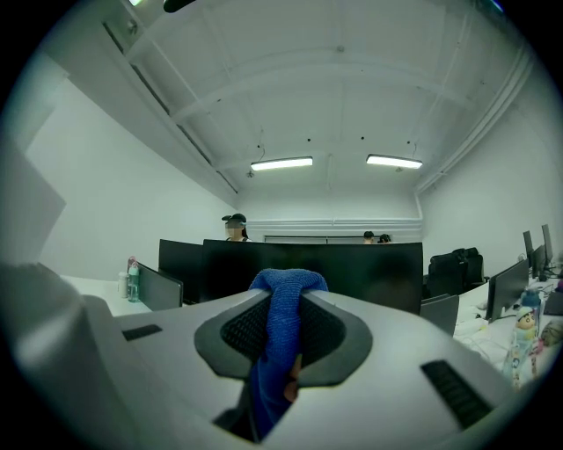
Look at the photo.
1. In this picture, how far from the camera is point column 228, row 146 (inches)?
around 101.6 in
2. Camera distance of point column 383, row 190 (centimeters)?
around 292.4 cm
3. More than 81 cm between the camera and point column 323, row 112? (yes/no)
yes
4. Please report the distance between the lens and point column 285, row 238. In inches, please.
around 145.6 in
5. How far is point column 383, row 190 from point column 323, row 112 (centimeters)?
around 242.0 cm
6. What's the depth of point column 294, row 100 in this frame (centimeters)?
around 165.5 cm
